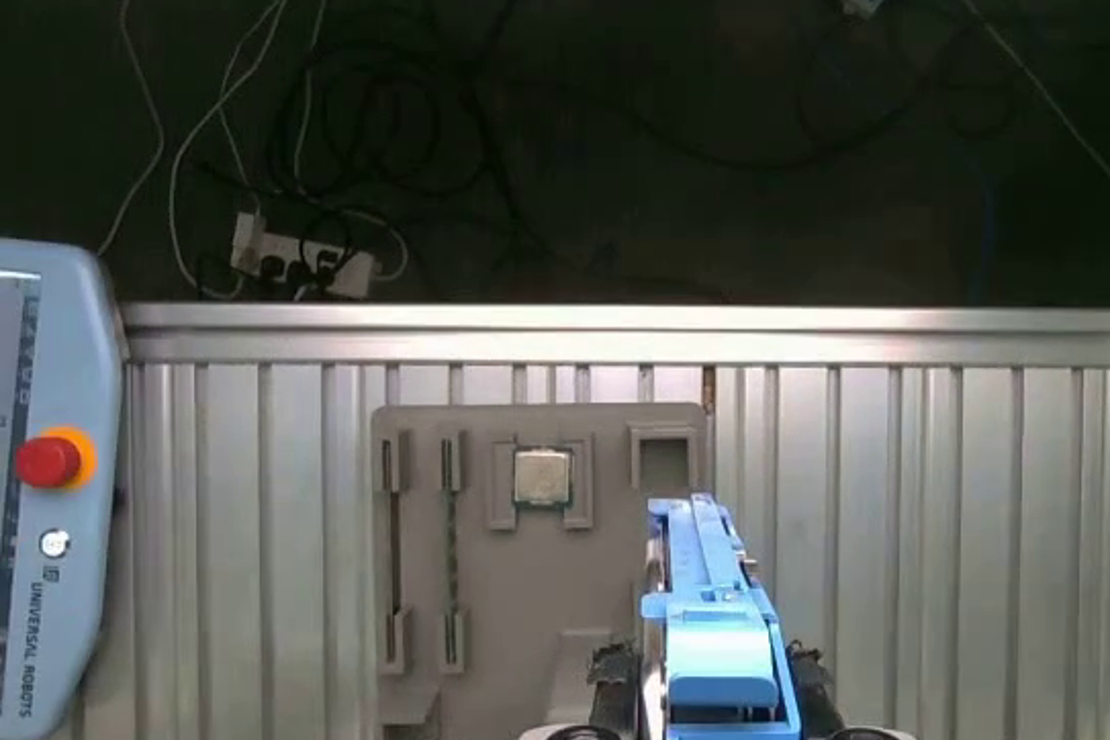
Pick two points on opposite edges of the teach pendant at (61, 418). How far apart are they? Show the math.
True size ≈ 28.1 cm
Endpoints: (61, 246), (61, 722)
Apparent size = 722 - 246 = 476 px
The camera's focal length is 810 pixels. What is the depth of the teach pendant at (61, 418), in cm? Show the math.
Depth = focal length × true size / apparent size = 810 × 28.1 / 476 = 47.8 cm
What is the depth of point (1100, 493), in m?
0.519
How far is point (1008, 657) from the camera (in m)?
0.520
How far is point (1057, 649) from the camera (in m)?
0.521
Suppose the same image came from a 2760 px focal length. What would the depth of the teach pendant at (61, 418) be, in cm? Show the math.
Depth = focal length × true size / apparent size = 2760 × 28.1 / 476 = 162.9 cm
